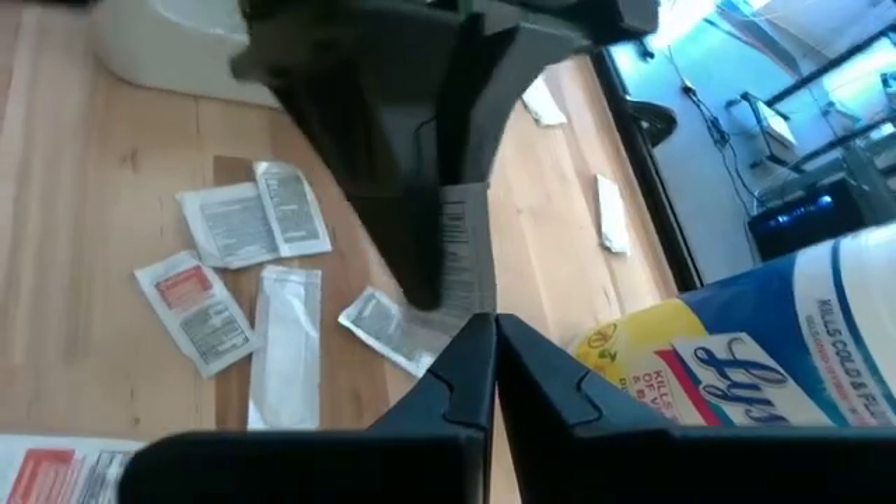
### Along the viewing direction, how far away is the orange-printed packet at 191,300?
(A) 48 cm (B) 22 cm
(B)

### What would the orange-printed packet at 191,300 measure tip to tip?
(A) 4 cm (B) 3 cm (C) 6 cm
(C)

